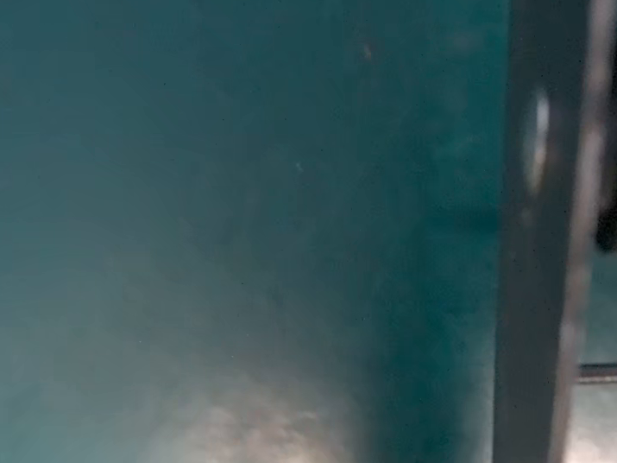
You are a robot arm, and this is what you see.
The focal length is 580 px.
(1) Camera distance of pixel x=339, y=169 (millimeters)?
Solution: 106
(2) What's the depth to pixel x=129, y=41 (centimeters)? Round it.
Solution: 11
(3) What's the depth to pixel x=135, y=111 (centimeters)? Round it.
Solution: 11
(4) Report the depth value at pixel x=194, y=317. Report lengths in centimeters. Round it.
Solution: 12
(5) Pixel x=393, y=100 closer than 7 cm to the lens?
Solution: No.
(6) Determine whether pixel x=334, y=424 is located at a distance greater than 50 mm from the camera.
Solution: Yes.
